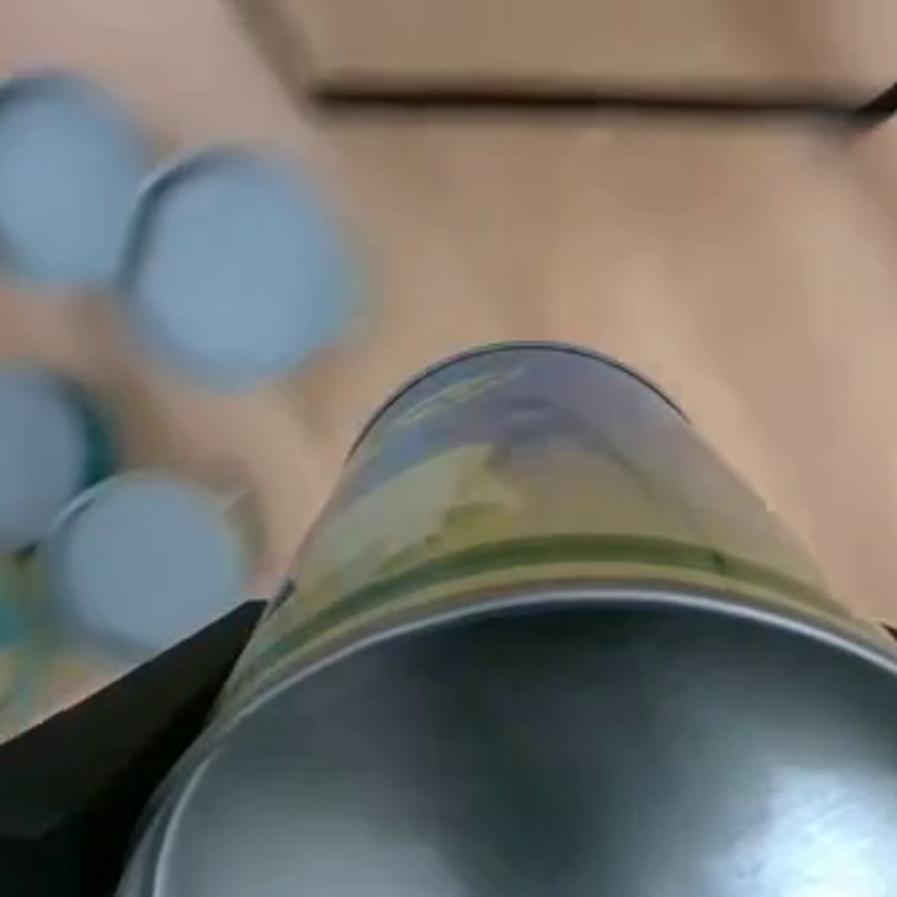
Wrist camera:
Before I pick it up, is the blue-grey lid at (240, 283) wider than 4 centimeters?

yes

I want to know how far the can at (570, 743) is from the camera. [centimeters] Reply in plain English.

Seen from the camera, the can at (570, 743) lies at a depth of 6.6 centimeters.

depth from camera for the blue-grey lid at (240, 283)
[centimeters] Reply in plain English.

The blue-grey lid at (240, 283) lies at roughly 24.3 centimeters from the camera.

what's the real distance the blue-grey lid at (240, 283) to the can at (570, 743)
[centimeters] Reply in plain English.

The blue-grey lid at (240, 283) and the can at (570, 743) sit about 20.5 centimeters from each other.

